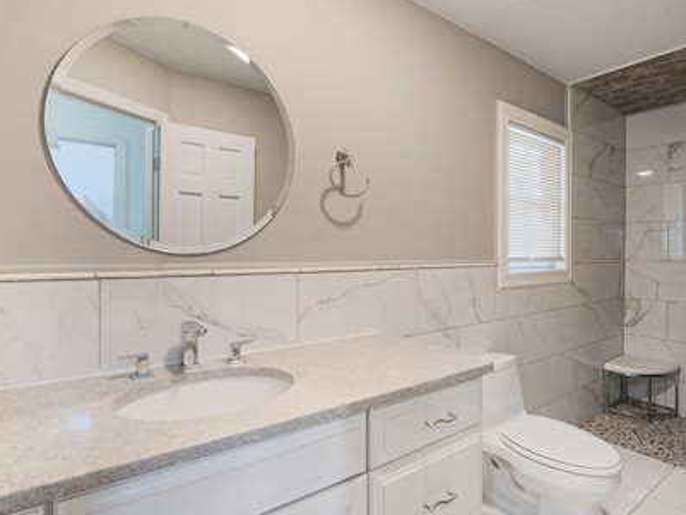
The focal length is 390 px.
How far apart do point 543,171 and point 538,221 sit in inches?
12.7

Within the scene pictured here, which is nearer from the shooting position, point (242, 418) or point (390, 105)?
point (242, 418)

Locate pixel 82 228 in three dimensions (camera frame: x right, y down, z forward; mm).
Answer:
(-689, -81, 1123)

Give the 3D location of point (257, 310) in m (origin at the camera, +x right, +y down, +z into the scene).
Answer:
(-0.27, 0.18, 1.36)

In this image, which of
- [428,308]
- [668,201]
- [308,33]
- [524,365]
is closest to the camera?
[308,33]

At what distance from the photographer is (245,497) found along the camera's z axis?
0.80 meters

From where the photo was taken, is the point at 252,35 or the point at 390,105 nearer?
the point at 252,35

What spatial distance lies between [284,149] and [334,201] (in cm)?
26

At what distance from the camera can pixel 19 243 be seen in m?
1.05

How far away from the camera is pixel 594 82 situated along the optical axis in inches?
98.3

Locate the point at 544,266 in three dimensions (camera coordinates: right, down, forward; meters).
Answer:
(1.31, 0.05, 2.43)

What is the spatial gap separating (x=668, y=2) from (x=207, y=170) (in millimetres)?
2194

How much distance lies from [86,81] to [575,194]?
2694 millimetres

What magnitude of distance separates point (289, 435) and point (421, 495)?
48cm

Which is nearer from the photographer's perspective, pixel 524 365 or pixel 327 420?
pixel 327 420

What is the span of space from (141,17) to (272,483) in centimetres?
129

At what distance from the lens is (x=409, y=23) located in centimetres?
177

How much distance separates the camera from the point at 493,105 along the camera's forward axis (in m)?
2.09

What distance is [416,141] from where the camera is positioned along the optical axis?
177cm

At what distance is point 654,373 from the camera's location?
2604 millimetres

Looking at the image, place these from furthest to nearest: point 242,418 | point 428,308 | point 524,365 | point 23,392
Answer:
1. point 524,365
2. point 428,308
3. point 23,392
4. point 242,418

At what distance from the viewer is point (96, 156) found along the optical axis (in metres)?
1.14

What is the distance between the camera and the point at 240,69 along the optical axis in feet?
4.39
